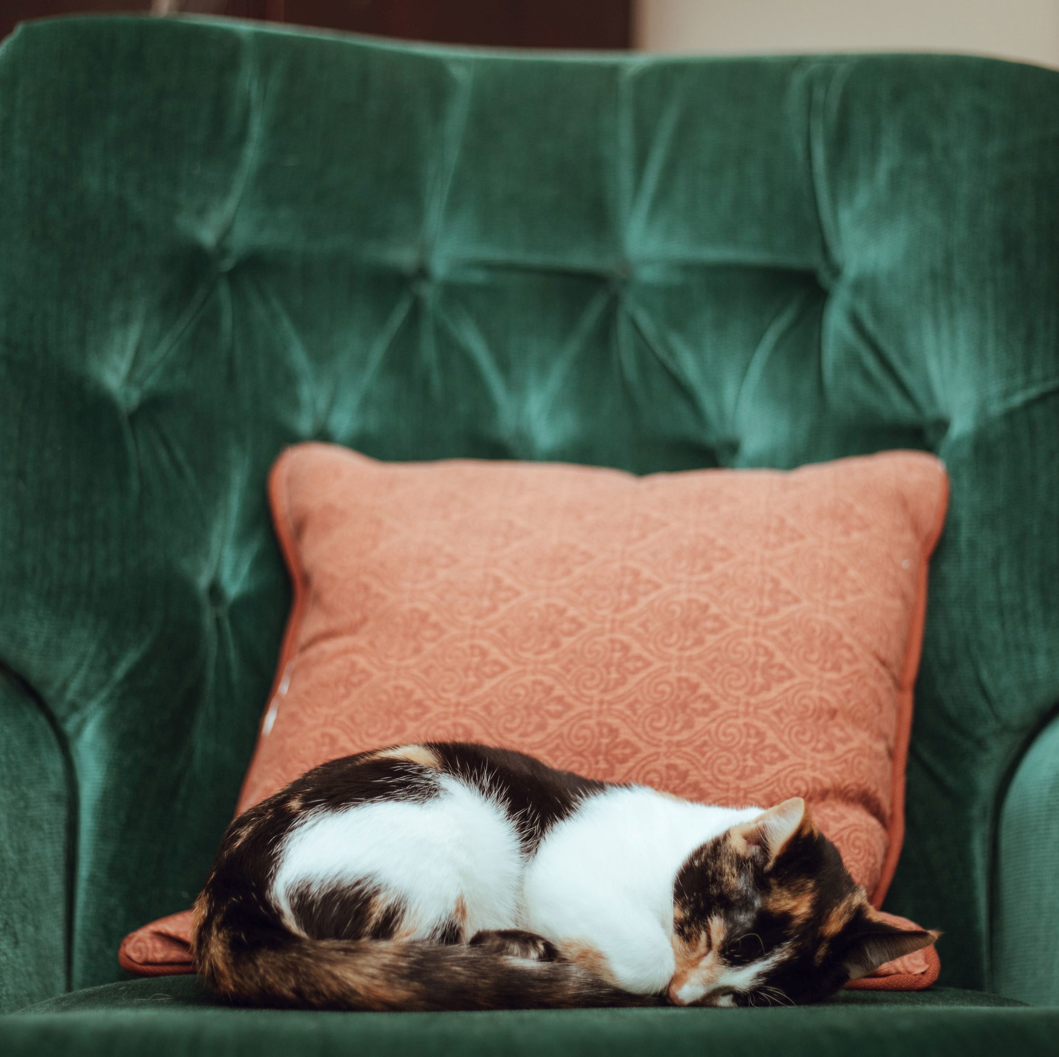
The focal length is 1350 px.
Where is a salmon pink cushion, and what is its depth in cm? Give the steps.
Pixel: (612, 628)
Edges: (294, 603), (917, 653)
Span in pixels = √((917 - 294)² + (653 - 603)²) = 625 px
Real span ≈ 38.4 cm
Distance = focal length · real span / span in pixels = 1350 · 38.4 / 625 = 82.9 cm
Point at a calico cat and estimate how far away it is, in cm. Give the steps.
Pixel: (526, 896)
Edges: (209, 880), (934, 933)
Span in pixels = √((934 - 209)² + (933 - 880)²) = 727 px
Real span ≈ 37.6 cm
Distance = focal length · real span / span in pixels = 1350 · 37.6 / 727 = 69.8 cm
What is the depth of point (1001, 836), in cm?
87.6
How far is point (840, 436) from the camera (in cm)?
99.7
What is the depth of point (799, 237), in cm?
102.7
